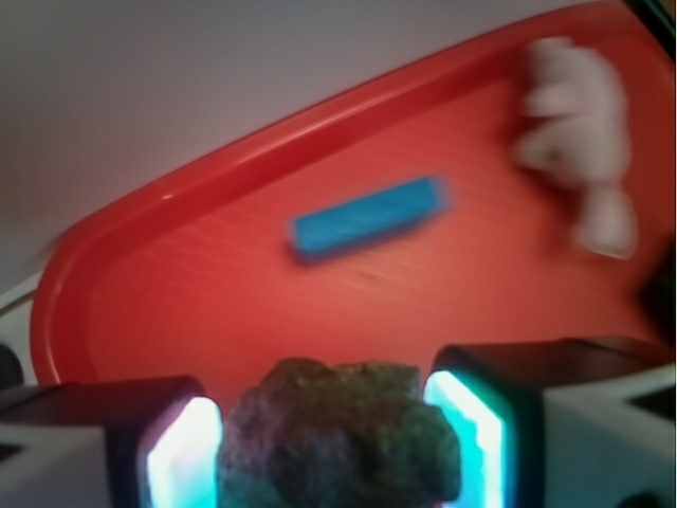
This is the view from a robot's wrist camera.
What is the Euclidean distance between the spot at pixel <277, 310> and the spot at pixel <573, 145> (inches)? Digits only.

7.3

What depth would a depth sensor at the camera report for the spot at pixel <633, 59> (inches)? Digits only.

8.0

How far apart are the spot at pixel <116, 343> and the spot at pixel <359, 344> in real space, point to point (inches)? Digits only.

5.4

Is the separation between the spot at pixel <277, 310> and the camera under 10 in?

Yep.

Checking: how far is the spot at pixel <245, 369> from my camera right now (inches)? Digits only.

7.5

Find the depth of the spot at pixel <359, 344>. Use inches. Digits only.

7.5

Report the depth value at the spot at pixel <116, 343>. Use inches. Digits only.

7.6

What is the distance between the camera and the spot at pixel <126, 293> (inches)? Digits only.

7.7

